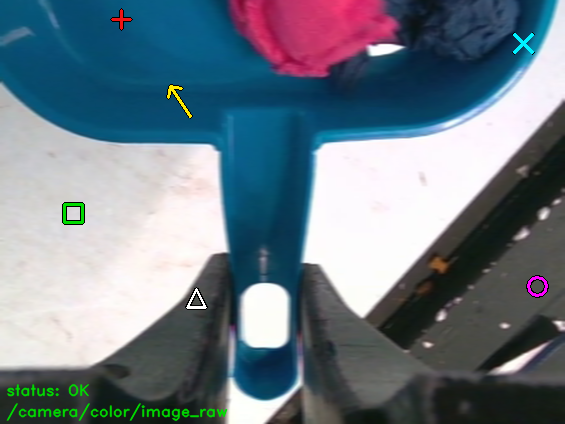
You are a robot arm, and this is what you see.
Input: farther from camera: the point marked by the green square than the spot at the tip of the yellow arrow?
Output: yes
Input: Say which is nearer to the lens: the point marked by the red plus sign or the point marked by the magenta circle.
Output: the point marked by the red plus sign
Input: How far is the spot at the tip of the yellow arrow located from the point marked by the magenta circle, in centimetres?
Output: 20.8 cm
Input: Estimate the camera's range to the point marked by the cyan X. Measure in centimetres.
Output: 11.0 cm
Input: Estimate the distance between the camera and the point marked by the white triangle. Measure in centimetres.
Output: 11.1 cm
